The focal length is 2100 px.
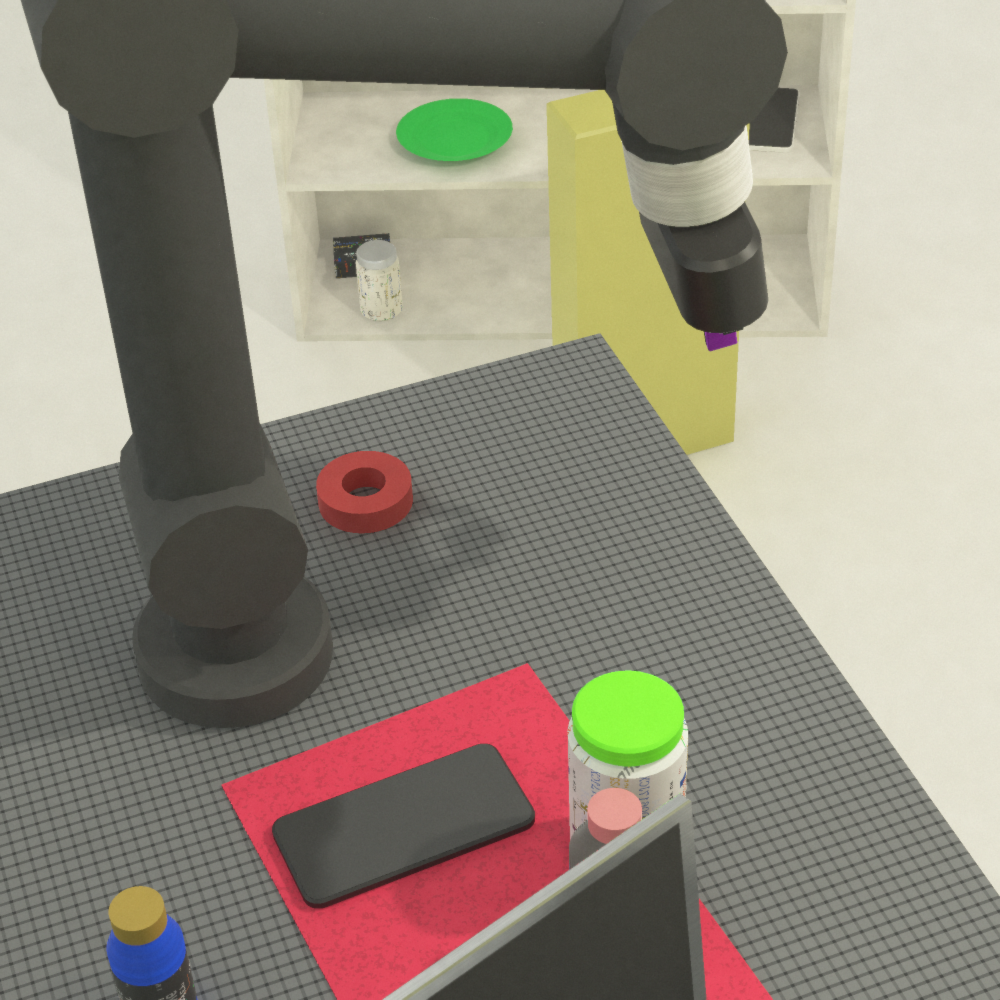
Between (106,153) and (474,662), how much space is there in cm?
45.9

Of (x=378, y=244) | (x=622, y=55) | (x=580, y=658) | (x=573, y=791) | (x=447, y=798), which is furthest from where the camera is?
(x=378, y=244)

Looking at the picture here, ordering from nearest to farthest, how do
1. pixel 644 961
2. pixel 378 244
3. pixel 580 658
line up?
pixel 644 961 → pixel 580 658 → pixel 378 244

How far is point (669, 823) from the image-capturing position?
3.326ft

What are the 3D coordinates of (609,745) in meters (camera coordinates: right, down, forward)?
(0.061, 0.137, 1.174)

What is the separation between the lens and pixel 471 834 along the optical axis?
1.28m

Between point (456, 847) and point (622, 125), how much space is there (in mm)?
444

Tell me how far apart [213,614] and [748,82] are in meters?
0.46

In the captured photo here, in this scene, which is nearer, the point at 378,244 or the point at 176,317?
the point at 176,317

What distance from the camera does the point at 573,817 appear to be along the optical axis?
1.24m

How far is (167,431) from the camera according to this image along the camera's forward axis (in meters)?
1.24

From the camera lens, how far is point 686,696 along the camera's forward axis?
54.22 inches

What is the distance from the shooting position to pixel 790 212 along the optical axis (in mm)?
3192

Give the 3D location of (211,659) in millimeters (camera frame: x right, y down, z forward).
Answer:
(-187, 104, 1364)

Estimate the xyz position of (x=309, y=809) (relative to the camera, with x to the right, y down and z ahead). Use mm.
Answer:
(-118, 192, 1304)

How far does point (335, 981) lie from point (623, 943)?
0.825 feet

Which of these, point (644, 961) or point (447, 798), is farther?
point (447, 798)

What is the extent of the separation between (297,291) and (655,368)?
1.922ft

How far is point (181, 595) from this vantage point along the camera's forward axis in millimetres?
1292

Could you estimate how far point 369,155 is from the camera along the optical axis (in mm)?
2946

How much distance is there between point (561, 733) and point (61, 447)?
170.9 centimetres

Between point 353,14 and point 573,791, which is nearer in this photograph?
point 353,14

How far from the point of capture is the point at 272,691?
1.35 m
